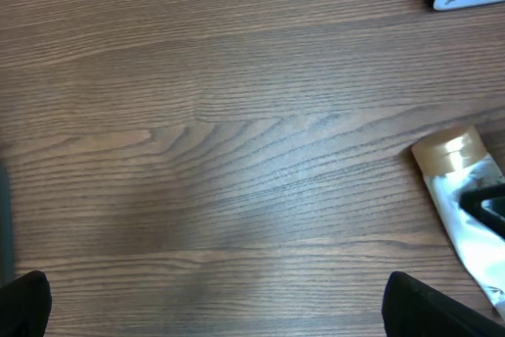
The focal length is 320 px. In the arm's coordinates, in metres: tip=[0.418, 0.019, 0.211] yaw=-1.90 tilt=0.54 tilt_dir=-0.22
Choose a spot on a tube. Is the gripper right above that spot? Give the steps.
Tube: pixel (460, 169)
Where the gripper would land: (223, 230)
Error right in the image ~ 0.204 m
Error up in the image ~ 0.057 m
Image right, in the arm's axes = (cos(yaw), sin(yaw)) = (cos(-1.90), sin(-1.90)) = (-0.323, -0.946)
Image up, in the arm's axes = (-sin(yaw), cos(yaw)) = (0.946, -0.323)
Move = error right * image right + error up * image up = 0.204 * (-0.323, -0.946) + 0.057 * (0.946, -0.323) = (-0.012, -0.211) m
Target = tip + move = (0.418, 0.019) + (-0.012, -0.211) = (0.406, -0.192) m
Length of the move = sqrt((-0.012)**2 + (-0.211)**2) = 0.211 m
Lined up (within 0.02 m)? 0.211 >= 0.02, so no
